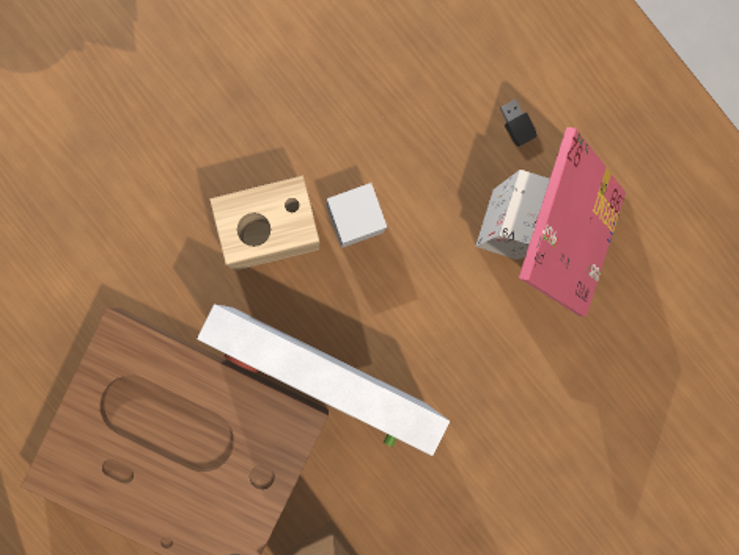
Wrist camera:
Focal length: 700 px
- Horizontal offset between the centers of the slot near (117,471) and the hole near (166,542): 5.9 cm
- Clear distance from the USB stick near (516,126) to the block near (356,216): 10.9 cm
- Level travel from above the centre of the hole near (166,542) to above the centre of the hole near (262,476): 7.9 cm
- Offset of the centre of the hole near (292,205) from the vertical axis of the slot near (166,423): 16.8 cm
